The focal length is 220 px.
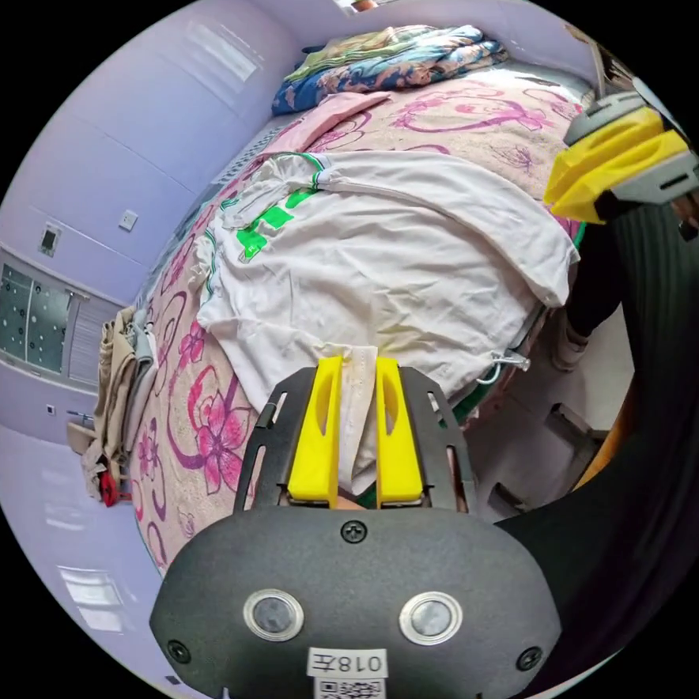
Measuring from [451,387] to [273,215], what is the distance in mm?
452

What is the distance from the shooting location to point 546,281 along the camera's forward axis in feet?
0.49

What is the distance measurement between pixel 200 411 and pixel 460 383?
379 mm

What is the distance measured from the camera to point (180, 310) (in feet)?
1.74

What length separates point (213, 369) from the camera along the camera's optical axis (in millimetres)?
332

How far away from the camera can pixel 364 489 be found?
0.643ft

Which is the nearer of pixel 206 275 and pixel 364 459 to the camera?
pixel 364 459

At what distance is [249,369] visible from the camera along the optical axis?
0.28 metres

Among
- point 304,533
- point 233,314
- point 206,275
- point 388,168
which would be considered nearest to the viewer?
point 304,533

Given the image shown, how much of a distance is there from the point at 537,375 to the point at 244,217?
3.387 feet

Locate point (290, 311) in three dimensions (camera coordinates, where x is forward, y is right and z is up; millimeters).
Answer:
(270, -73, 48)

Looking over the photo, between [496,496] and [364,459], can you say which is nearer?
[364,459]

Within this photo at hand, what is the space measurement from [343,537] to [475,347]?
191mm

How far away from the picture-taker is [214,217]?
63.5cm

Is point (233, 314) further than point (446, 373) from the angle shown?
Yes

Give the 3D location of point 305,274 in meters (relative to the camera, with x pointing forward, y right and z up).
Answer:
(0.278, -0.057, 0.097)

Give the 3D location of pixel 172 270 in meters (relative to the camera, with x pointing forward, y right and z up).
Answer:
(0.758, -0.769, 0.352)

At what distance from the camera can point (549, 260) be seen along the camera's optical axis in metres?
0.15

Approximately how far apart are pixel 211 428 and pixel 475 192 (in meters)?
0.47

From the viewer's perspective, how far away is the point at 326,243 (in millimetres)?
276

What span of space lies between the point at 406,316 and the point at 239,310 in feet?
0.89

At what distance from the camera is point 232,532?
0.04 meters

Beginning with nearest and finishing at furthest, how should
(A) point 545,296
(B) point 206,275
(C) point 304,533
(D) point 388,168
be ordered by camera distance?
(C) point 304,533 < (A) point 545,296 < (D) point 388,168 < (B) point 206,275
